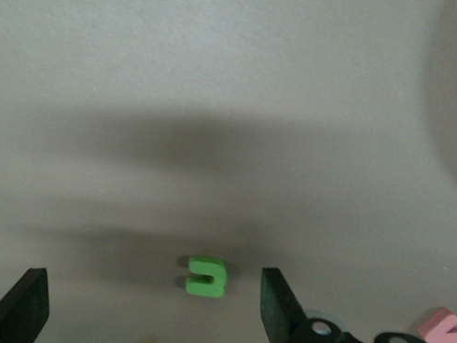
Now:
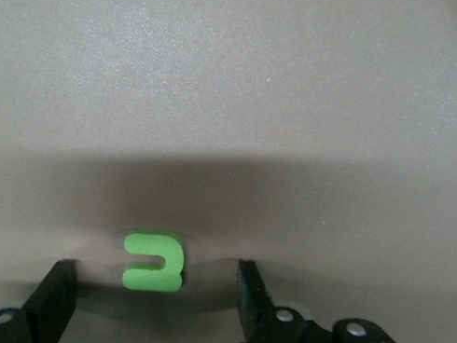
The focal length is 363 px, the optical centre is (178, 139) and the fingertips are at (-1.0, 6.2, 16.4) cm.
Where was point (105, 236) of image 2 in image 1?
[174, 256]
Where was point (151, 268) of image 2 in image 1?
[204, 282]
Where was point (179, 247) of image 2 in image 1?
[223, 270]
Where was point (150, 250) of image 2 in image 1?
[205, 271]
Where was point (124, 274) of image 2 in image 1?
[187, 285]
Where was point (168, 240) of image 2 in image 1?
[216, 265]
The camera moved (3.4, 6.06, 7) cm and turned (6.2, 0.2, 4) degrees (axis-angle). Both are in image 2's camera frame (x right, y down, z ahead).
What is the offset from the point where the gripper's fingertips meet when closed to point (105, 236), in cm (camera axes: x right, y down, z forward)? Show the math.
In image 1: (174, 256)
Lens distortion: small
With the camera's turn undone = (174, 256) rotated by (-6.2, -0.2, -4) degrees = (182, 301)
Disparity in x = 182 - 105 = 77 px
Pixels from centre = 182 - 178 = 4 px
Depth = (focal length × move right - pixels from centre × move ahead) / disparity = (363 × 3.4 - 4 × 7) / 77 = (1234.2 - 28) / 77 = 1206.2 / 77 = 15.7 cm
Right of the camera = (x - centre x) × depth / focal length = (105 - 178) × 15.7 / 363 = -3.2 cm
Down from the camera = (y - centre y) × depth / focal length = (236 - 139) × 15.7 / 363 = 4.2 cm
From the fingertips = (right, down, depth) - fingertips = (-3.2, 4.2, 15.7) - (-1.0, 6.2, 16.4) = (-2.2, -2.0, -0.7) cm
Between the fingers? no
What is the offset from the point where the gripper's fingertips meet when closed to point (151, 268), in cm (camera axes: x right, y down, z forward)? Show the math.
In image 1: (204, 282)
Lens distortion: small
With the camera's turn undone = (204, 282) rotated by (-6.2, -0.2, -4) degrees = (216, 327)
Disparity in x = 216 - 151 = 65 px
Pixels from centre = 216 - 178 = 38 px
Depth = (focal length × move right - pixels from centre × move ahead) / disparity = (363 × 3.4 - 38 × 7) / 65 = (1234.2 - 266) / 65 = 968.2 / 65 = 14.9 cm
Right of the camera = (x - centre x) × depth / focal length = (151 - 178) × 14.9 / 363 = -1.1 cm
Down from the camera = (y - centre y) × depth / focal length = (268 - 139) × 14.9 / 363 = 5.3 cm
From the fingertips = (right, down, depth) - fingertips = (-1.1, 5.3, 14.9) - (-1.0, 6.2, 16.4) = (-0.1, -0.9, -1.5) cm
Between the fingers? maybe
